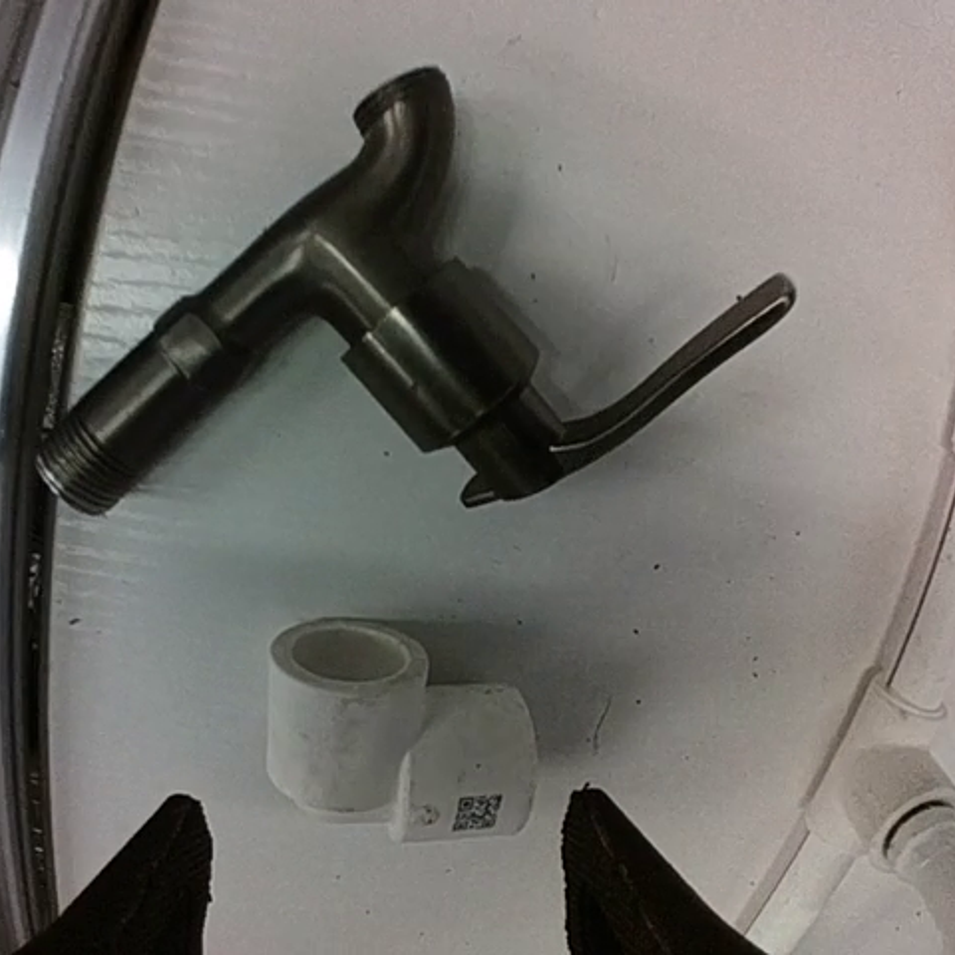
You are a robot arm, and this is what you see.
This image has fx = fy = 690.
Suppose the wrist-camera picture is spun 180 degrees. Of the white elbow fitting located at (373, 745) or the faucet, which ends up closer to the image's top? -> the white elbow fitting
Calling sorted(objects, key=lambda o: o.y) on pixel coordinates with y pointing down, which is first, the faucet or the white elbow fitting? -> the faucet
